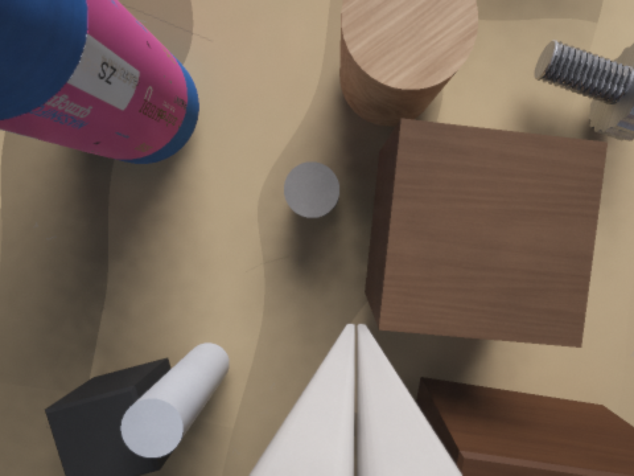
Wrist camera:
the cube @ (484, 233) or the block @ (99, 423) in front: cube
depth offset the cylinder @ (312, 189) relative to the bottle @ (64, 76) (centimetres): 5.2
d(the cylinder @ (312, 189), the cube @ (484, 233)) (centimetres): 6.4
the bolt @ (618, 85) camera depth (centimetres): 15.5
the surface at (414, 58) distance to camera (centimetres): 13.1
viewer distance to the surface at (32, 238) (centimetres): 19.5
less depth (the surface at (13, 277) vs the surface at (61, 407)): surface at (61, 407)
